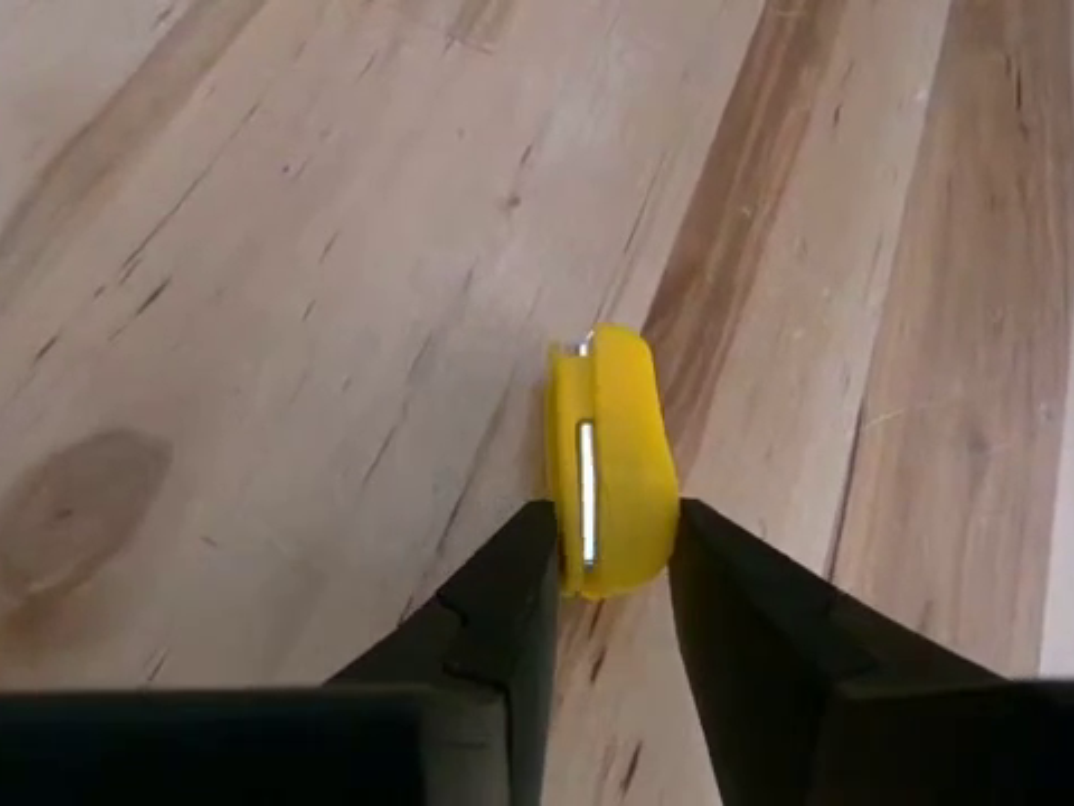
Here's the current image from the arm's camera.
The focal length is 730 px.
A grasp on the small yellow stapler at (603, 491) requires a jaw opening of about 0.017 metres.
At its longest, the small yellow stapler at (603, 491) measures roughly 0.038 metres.
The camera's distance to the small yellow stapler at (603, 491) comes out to 0.100 metres.
